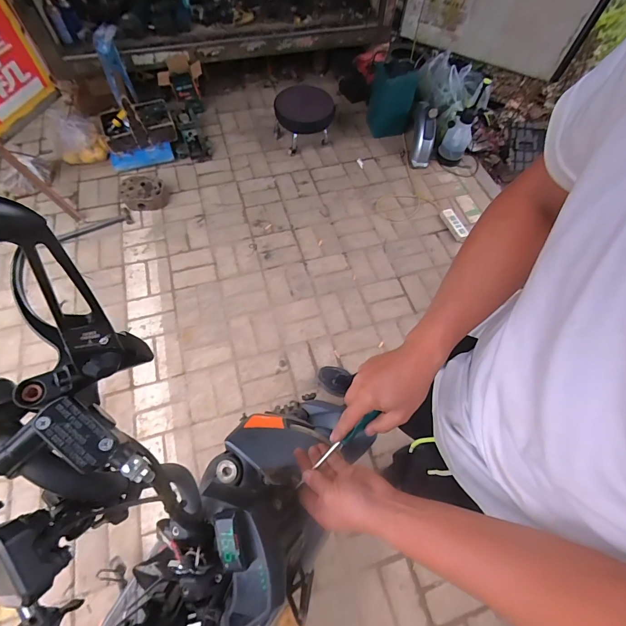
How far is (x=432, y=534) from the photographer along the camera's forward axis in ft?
1.104

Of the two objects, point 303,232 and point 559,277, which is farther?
point 303,232

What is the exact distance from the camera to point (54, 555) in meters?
0.243

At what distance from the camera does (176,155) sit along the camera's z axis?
1763 mm

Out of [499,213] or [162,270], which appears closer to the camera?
[499,213]

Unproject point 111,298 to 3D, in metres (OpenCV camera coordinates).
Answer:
(-0.859, -0.062, 1.463)

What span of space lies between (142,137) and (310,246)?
100.4 cm

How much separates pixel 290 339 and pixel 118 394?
2.207 feet

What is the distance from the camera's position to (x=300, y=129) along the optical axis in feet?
5.748

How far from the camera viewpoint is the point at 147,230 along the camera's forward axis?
1606 mm

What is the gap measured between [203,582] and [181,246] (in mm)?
1421

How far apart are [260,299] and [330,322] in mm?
316

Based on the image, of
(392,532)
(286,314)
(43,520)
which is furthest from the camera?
(286,314)

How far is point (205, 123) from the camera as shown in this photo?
187.0 centimetres

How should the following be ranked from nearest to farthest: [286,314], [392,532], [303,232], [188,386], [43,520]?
[43,520] → [392,532] → [188,386] → [286,314] → [303,232]

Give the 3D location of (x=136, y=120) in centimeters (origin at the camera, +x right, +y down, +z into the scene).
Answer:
(-84.6, -92.0, 164.3)

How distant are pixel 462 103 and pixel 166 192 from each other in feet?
5.282

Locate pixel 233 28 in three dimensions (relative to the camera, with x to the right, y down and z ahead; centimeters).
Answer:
(-41.2, -146.8, 177.5)

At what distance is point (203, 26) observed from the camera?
5.783ft

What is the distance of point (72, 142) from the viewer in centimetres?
167.4

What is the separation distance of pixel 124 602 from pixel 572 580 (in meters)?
0.901

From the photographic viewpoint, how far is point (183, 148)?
5.790ft

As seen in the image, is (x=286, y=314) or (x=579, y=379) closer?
(x=579, y=379)
